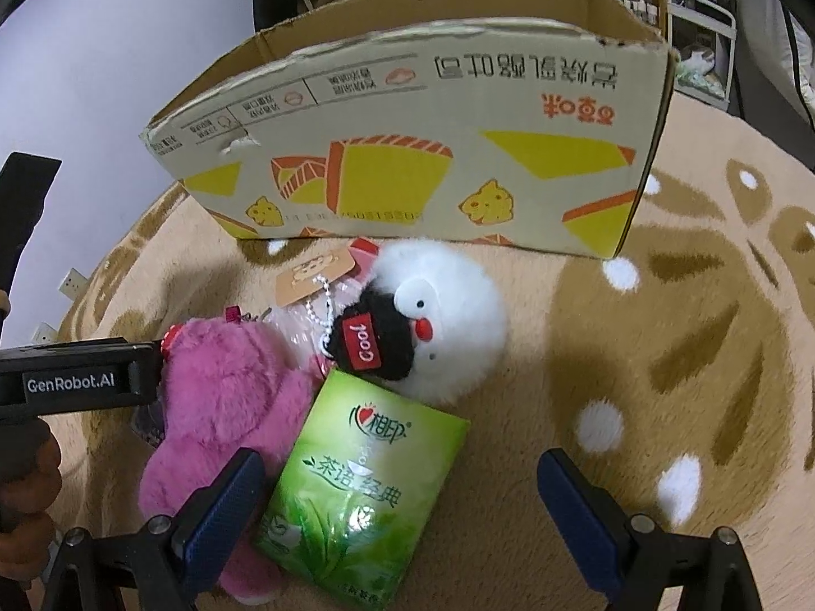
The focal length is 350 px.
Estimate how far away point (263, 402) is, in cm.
11.3
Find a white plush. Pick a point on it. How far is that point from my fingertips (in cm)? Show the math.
Where the fingertips would meet: pixel (404, 449), depth ≈ 12.9 cm
White plush: pixel (437, 284), depth ≈ 11.2 cm
Forward = object depth - fingertip depth = 11.2 - 12.9 = -1.7 cm
Right of the fingertips ≈ 1.1 cm
Down from the fingertips ≈ -5.9 cm
Straight-line distance = √(forward² + right² + down²) = √((-1.7)² + 1.1² + (-5.9)²) = 6.2 cm
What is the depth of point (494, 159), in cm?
11.3
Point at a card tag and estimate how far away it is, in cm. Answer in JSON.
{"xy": [297, 281], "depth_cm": 15.5}
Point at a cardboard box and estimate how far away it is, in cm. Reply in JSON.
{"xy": [481, 112], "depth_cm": 9.4}
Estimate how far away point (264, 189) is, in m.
0.159
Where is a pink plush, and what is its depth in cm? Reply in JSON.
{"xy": [232, 393], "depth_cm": 10.6}
